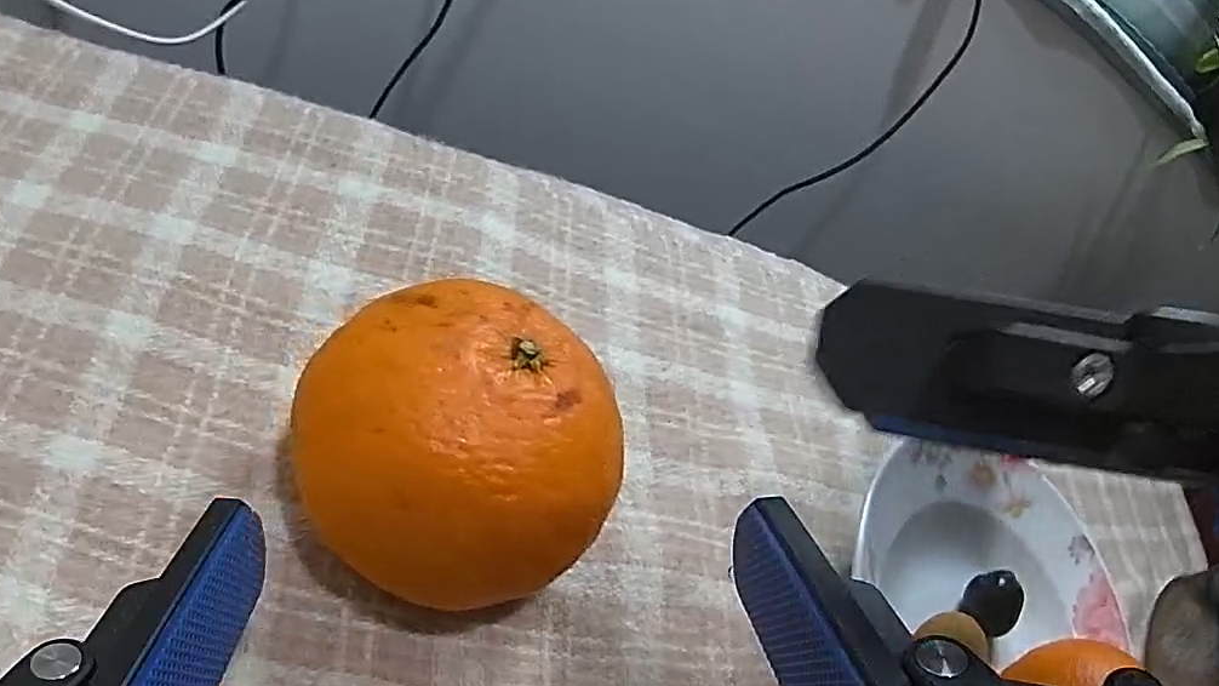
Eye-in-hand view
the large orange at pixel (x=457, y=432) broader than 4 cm yep
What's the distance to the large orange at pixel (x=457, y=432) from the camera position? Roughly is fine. The distance between the lens and the large orange at pixel (x=457, y=432) is 14 cm.
